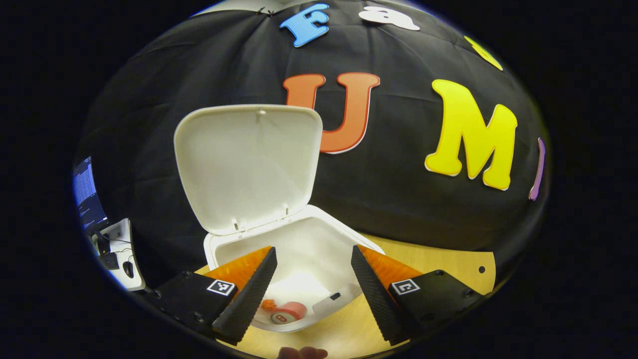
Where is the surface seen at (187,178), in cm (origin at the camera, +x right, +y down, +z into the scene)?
(-13.9, -0.6, 12.8)

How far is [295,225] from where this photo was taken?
0.881 feet

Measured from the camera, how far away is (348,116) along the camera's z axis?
39.1cm

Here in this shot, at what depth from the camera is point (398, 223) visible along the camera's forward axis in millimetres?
432

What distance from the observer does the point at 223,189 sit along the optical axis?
168 millimetres

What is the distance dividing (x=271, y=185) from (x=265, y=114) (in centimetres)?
11.2

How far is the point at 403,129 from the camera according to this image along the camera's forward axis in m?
0.336

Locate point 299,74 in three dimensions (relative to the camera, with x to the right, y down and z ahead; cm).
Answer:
(-6.3, -41.8, 42.0)

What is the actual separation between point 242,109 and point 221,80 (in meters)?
0.654

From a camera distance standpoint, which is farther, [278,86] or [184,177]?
[278,86]

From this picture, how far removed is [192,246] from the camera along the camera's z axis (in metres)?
0.588

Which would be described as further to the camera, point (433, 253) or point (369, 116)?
point (433, 253)

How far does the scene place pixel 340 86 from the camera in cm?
37.7

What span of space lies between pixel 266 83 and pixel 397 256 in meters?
0.863

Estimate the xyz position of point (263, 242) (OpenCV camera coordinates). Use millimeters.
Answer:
(-89, 108, 232)

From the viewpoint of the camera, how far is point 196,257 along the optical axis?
60.6cm

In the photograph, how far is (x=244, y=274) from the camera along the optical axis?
0.086 metres

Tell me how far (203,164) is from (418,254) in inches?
25.71

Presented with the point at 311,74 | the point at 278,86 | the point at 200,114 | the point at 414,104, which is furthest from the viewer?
the point at 278,86

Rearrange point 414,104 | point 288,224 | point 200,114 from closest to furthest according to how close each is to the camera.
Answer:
point 200,114 < point 288,224 < point 414,104

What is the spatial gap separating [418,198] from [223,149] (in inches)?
17.62

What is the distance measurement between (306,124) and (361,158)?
0.246 metres

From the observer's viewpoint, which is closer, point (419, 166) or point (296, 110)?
point (296, 110)
